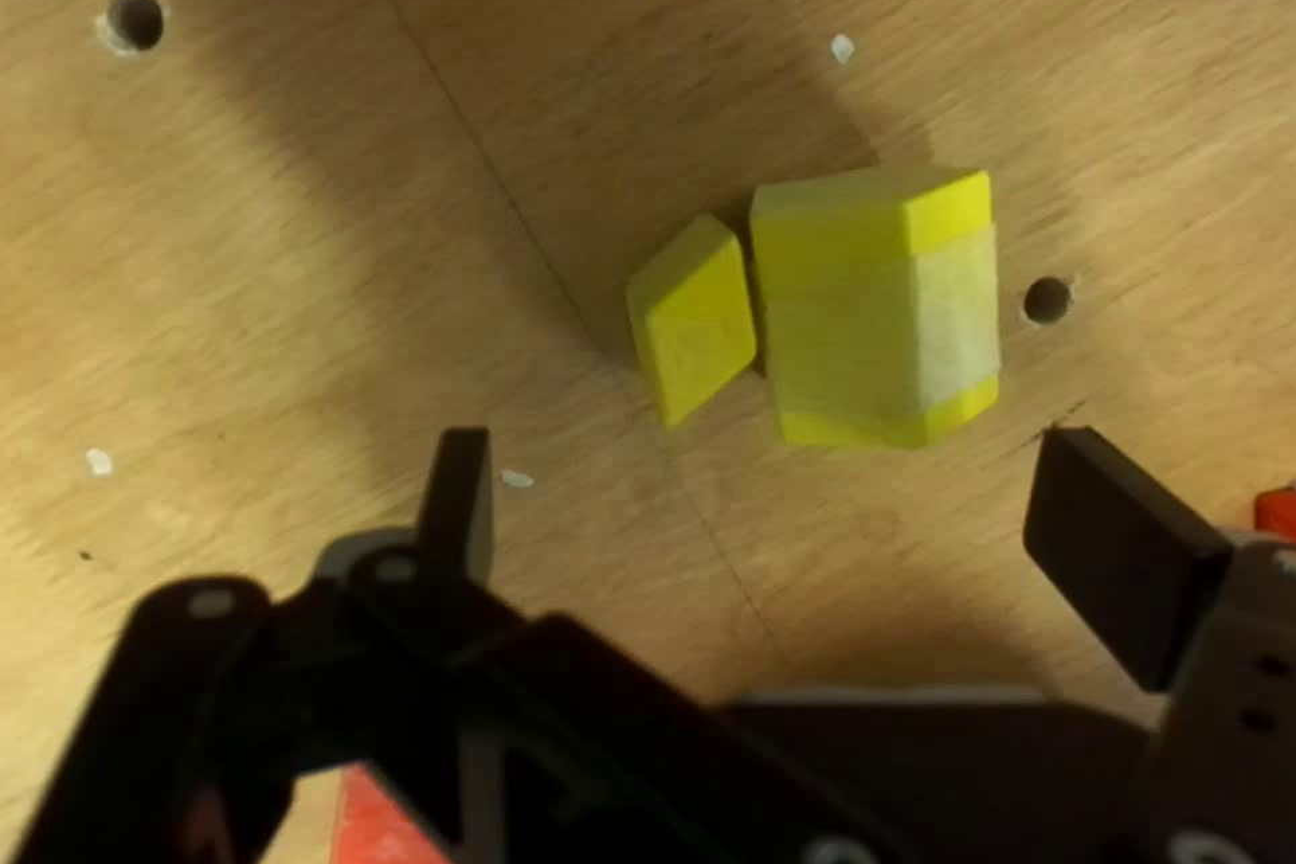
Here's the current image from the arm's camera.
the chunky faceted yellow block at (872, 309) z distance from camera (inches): 6
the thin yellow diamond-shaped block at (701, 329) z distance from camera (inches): 7
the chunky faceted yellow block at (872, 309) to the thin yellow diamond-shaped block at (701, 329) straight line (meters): 0.03
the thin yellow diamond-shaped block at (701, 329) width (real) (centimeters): 2
